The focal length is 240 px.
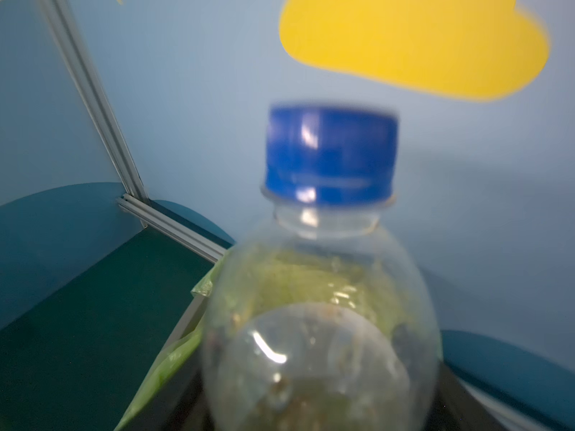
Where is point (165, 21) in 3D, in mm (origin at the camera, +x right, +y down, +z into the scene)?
(-174, -263, 347)

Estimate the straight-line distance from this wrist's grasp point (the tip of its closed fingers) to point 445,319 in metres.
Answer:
0.400

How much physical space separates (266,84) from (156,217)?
1.705 feet

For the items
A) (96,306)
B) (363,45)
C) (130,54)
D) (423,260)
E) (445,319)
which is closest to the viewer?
(363,45)

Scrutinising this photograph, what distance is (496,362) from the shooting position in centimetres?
37.7

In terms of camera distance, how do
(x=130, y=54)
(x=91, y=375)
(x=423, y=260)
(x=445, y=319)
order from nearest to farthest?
(x=423, y=260), (x=445, y=319), (x=130, y=54), (x=91, y=375)

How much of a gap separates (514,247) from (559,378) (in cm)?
23.4

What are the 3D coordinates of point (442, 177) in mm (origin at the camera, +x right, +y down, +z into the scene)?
(179, -41, 263)

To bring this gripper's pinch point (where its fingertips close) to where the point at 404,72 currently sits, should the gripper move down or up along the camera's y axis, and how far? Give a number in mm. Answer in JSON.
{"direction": "up", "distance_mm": 179}

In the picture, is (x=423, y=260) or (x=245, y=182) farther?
(x=245, y=182)

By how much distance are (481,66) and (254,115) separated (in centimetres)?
27.6

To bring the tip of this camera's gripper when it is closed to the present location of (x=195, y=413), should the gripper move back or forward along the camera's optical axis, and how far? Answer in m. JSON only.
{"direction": "back", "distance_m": 0.032}

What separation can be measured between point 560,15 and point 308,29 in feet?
0.695

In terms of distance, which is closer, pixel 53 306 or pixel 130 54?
pixel 130 54

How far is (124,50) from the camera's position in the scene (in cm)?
42.7

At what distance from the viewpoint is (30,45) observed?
17.42 inches

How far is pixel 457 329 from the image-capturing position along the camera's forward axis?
1.261 feet

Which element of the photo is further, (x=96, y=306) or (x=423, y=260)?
(x=96, y=306)

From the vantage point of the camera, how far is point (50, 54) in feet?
1.529

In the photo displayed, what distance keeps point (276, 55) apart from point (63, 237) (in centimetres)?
64.0

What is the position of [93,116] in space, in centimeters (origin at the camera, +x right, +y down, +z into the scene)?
(-42.4, -20.6, 56.0)

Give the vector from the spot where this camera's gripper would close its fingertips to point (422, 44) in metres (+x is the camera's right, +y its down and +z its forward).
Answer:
(0.119, -0.193, 0.109)

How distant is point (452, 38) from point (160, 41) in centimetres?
39.7

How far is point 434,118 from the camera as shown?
0.768ft

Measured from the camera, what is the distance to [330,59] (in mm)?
258

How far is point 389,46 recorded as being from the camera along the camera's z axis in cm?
22.1

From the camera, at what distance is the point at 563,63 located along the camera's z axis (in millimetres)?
164
